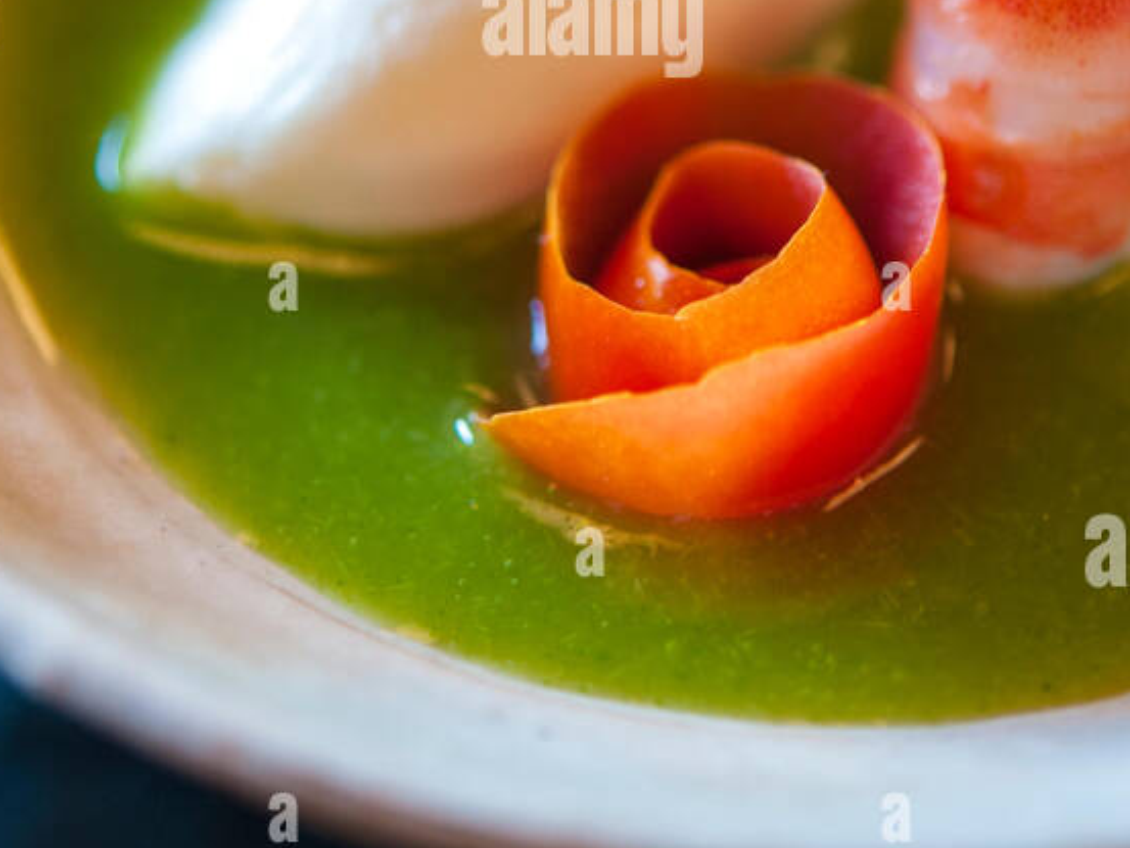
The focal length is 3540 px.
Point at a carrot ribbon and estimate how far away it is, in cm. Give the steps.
Location: (736, 295)
Edge pixels: (599, 495), (867, 90)
Apparent size = sqrt((867 - 599)**2 + (495 - 90)**2) = 486 px
True size ~ 3.1 cm
Distance from the camera = focal length * true size / apparent size = 3540 * 3.1 / 486 = 22.6 cm
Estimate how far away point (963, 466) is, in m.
0.228
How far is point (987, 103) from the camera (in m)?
0.232
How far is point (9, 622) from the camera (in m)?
0.187
